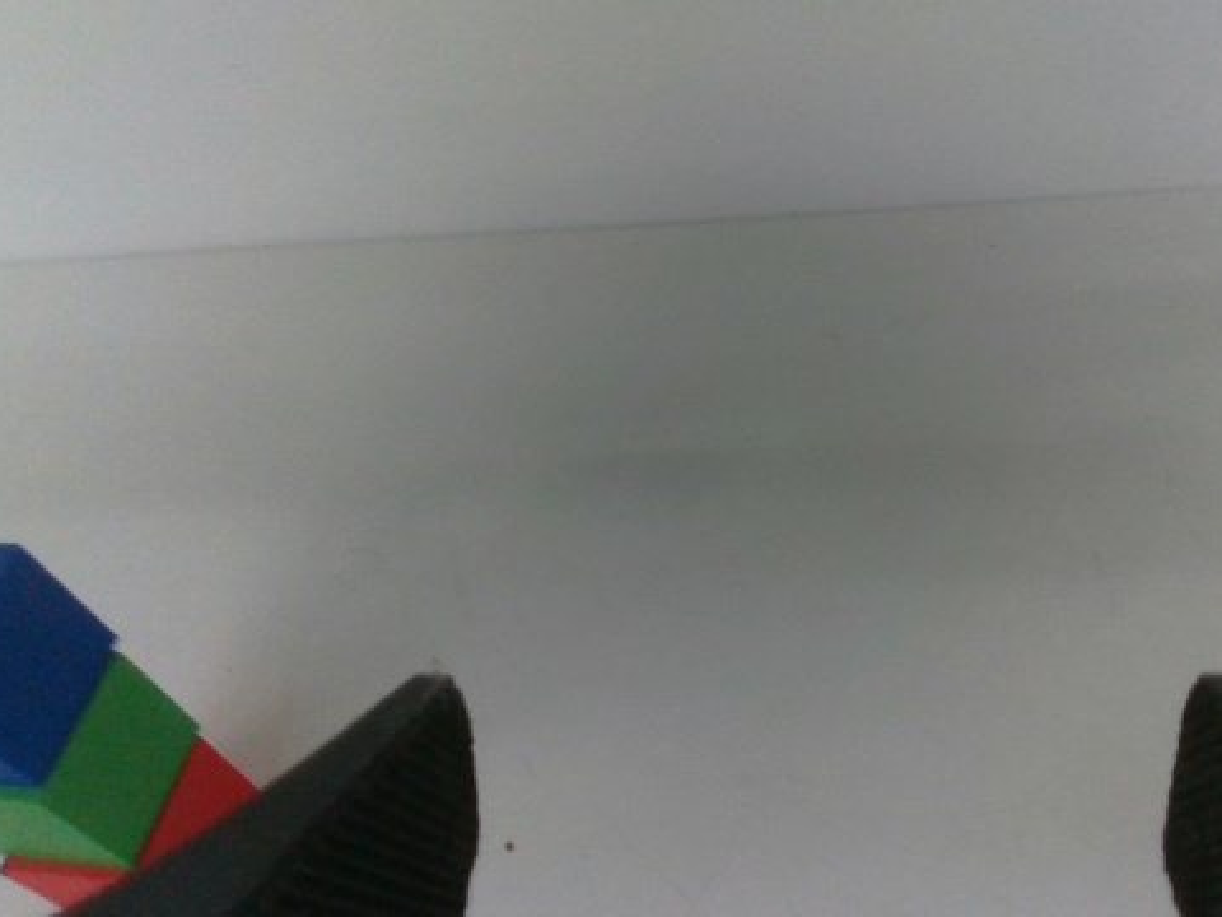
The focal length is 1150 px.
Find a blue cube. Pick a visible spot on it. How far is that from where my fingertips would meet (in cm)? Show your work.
Where the fingertips would meet: pixel (815, 775), depth ≈ 11.9 cm
Blue cube: pixel (29, 640), depth ≈ 33.2 cm
Forward = object depth − fingertip depth = 33.2 − 11.9 = 21.3 cm
Right of the fingertips ≈ -21.3 cm
Down from the fingertips ≈ 1.9 cm
Total distance = √(forward² + right² + down²) = √(21.3² + (-21.3)² + 1.9²) = 30.2 cm
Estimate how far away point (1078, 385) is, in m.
0.52
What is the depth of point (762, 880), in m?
0.39
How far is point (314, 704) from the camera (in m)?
0.46
